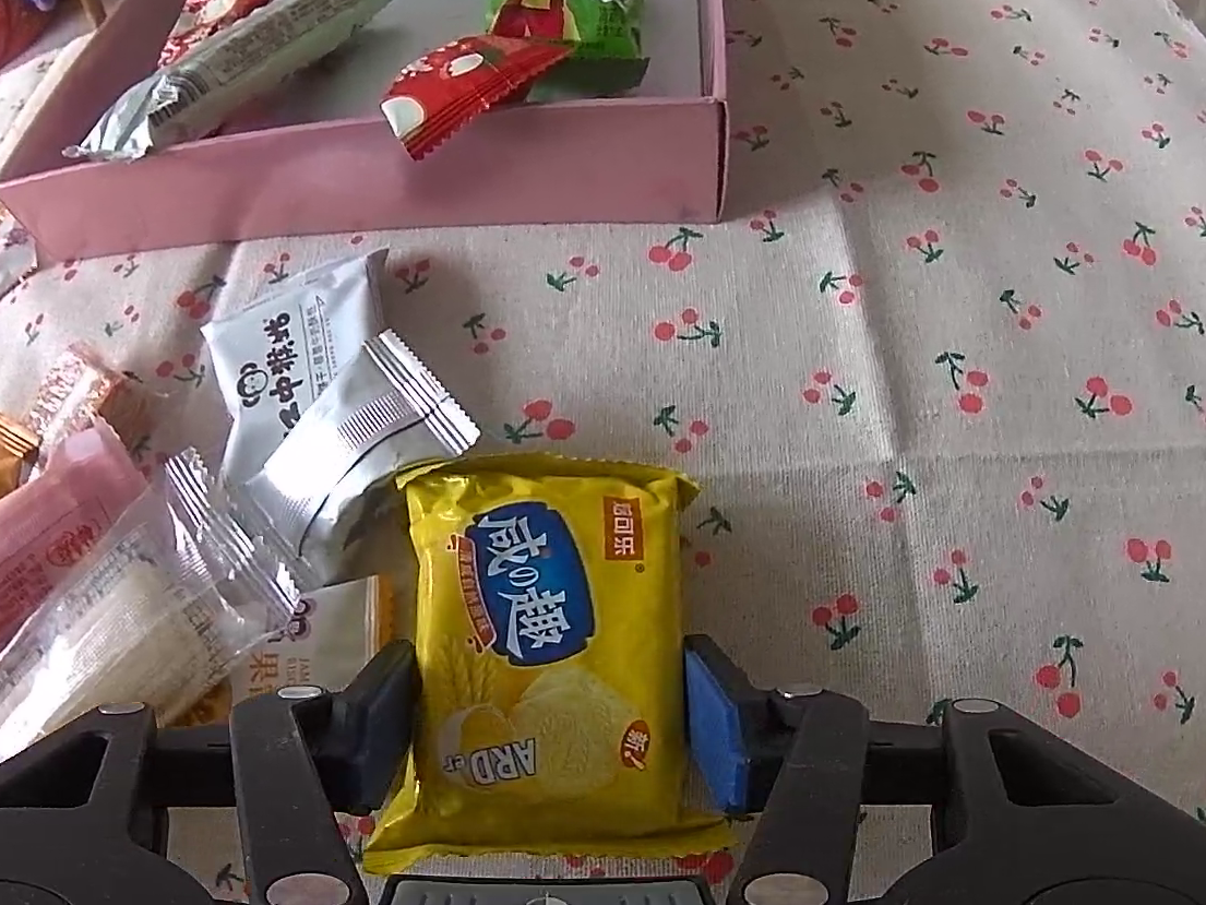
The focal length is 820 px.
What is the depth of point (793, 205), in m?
0.23
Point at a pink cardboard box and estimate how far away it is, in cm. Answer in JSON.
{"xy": [372, 188], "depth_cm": 22.8}
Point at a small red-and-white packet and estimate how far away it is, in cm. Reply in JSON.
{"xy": [465, 88], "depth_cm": 19.3}
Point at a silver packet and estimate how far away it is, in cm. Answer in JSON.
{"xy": [240, 67], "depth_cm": 24.3}
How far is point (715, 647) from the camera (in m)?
0.12
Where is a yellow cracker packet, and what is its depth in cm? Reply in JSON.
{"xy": [547, 646], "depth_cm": 12.2}
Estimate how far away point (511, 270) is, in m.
0.23
